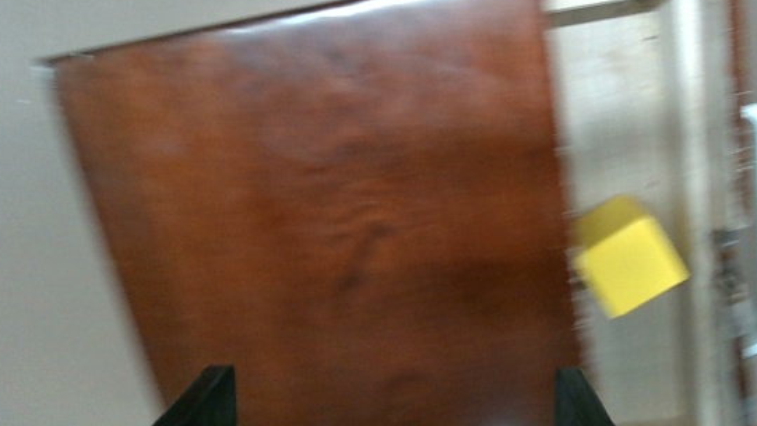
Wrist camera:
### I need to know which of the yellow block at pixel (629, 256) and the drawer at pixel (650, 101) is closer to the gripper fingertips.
the yellow block

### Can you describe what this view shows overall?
A large, shiny wooden panel fills most of the view, with a plain pale surface to its left. On the right is a pale recess that looks like an open drawer, with a small block in it. The dark tips of a gripper show at the bottom, and the picture is rather blurry.

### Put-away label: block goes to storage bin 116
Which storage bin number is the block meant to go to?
Bin 116.

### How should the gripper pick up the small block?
Close the fingers gently on two opposite flat sides, then lift it straight out without bumping the edges around it.

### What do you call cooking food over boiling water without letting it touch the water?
Steaming.

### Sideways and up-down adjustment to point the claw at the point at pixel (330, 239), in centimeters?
left by 4.3 centimetres and up by 1.7 centimetres

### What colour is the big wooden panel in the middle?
It is a reddish brown.

